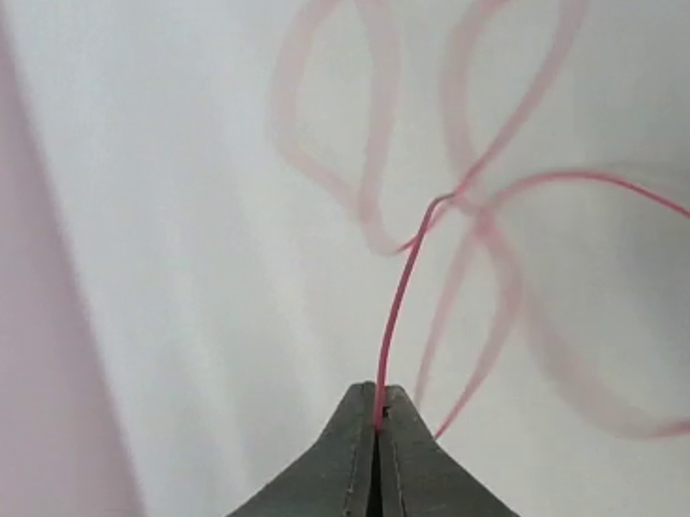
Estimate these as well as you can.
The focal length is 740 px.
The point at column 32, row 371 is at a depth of 66 centimeters.
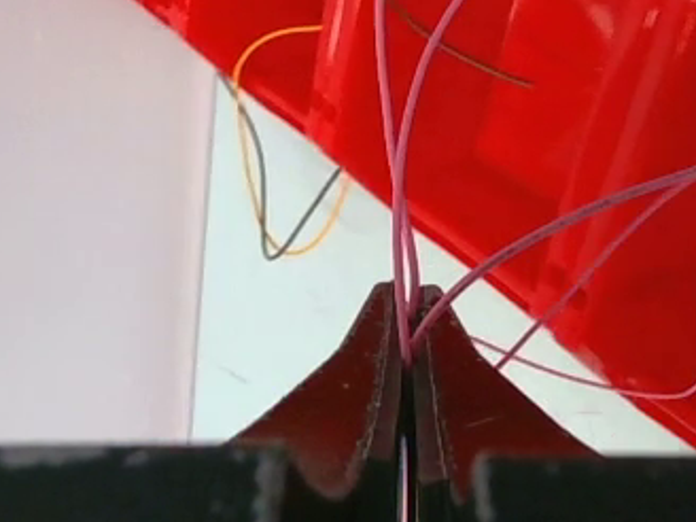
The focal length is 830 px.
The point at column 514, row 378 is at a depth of 37 centimeters.
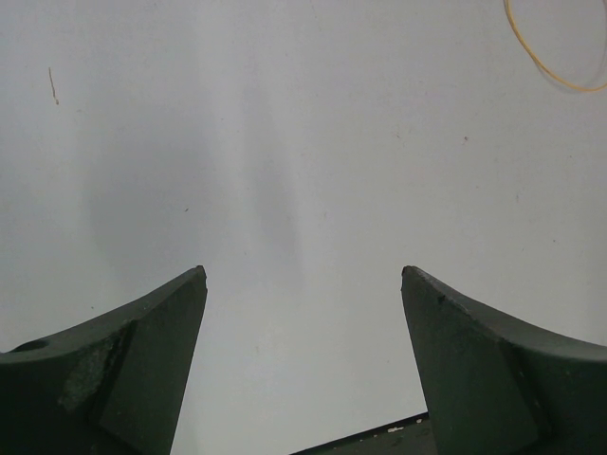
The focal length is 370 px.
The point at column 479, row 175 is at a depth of 35 centimeters.
